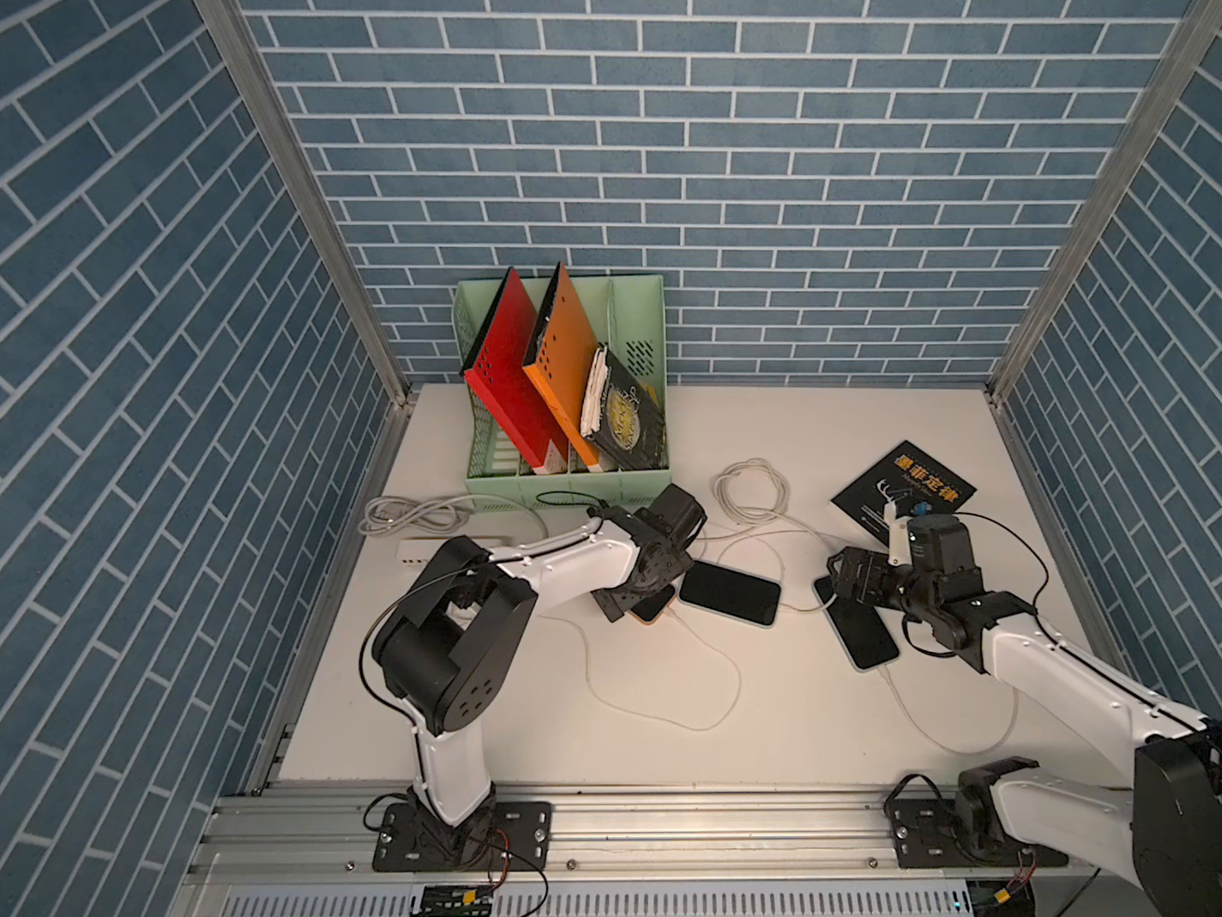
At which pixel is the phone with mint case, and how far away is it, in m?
(743, 594), 0.951 m
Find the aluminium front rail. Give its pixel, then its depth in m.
(358, 841), 0.746 m
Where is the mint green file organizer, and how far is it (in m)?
(627, 316), 1.068 m
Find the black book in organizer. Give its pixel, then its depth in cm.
(622, 414), 98.5 cm
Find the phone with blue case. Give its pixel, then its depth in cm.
(860, 630), 91.6 cm
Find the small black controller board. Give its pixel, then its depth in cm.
(474, 901), 73.2 cm
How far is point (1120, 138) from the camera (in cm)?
89.7
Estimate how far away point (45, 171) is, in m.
0.557
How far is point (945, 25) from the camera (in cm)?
78.8
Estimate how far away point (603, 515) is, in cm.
69.0
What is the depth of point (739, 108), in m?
0.864
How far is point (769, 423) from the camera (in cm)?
119.6
